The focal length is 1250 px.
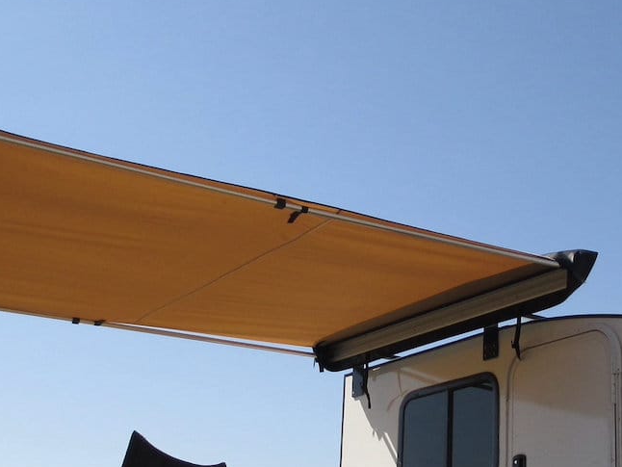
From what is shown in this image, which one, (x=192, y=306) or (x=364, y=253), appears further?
(x=192, y=306)

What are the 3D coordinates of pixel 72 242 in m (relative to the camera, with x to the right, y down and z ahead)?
(-1.18, 0.05, 6.44)

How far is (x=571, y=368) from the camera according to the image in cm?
613

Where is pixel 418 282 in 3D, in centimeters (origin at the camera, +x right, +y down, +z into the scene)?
(60, 28, 696)

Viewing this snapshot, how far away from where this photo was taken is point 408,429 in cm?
749

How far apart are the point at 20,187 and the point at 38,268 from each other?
1403mm

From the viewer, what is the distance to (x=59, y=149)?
5.07m

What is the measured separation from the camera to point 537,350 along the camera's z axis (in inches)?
252

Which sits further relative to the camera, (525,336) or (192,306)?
(192,306)

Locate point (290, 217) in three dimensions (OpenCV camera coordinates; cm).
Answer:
(-9, -7, 576)

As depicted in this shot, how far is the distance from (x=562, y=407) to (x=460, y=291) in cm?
111

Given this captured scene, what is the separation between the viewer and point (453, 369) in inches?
281

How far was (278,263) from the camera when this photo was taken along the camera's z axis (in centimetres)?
667

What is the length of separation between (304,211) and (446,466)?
2.16 m

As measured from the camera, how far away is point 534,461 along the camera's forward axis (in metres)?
6.27

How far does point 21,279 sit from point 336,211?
2.41 meters

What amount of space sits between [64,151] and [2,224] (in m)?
1.28

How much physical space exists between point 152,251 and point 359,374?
2.07m

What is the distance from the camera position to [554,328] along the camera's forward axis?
632 centimetres

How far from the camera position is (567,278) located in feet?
20.5

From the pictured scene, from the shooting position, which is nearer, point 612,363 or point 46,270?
point 612,363
